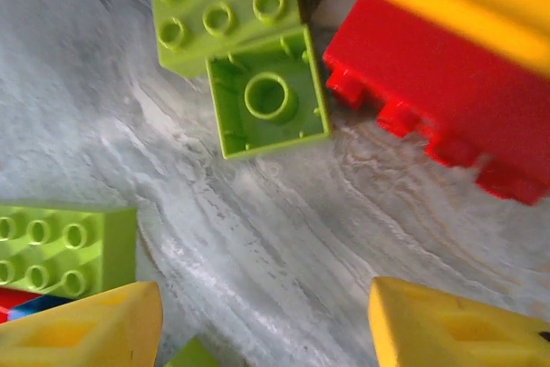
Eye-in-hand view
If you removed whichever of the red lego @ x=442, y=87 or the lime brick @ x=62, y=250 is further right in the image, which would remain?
the lime brick
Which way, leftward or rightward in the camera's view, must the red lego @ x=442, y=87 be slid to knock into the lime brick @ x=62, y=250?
leftward
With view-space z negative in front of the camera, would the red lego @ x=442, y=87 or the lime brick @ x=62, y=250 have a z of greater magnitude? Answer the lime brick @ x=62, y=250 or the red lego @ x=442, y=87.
the lime brick
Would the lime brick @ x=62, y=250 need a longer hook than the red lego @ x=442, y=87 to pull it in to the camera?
yes
